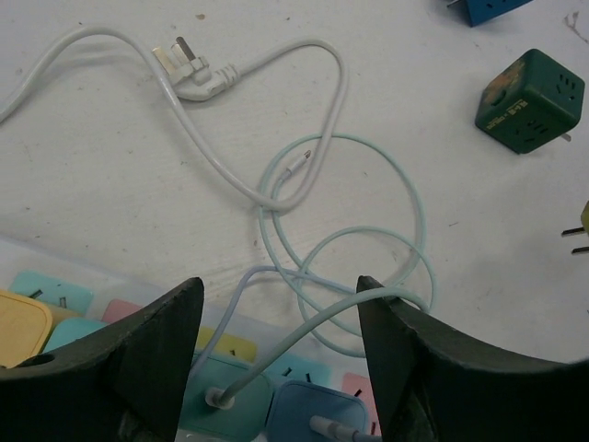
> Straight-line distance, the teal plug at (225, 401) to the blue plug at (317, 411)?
Straight line: 1.5 inches.
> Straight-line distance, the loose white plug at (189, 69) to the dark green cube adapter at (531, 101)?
Straight line: 10.2 inches.
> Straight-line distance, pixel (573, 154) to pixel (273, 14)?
Straight line: 12.6 inches.
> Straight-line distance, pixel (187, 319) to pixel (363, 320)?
Straight line: 2.5 inches.
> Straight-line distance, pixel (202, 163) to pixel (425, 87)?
Straight line: 8.4 inches.
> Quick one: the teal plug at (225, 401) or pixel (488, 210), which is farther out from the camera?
Pixel (488, 210) is further.
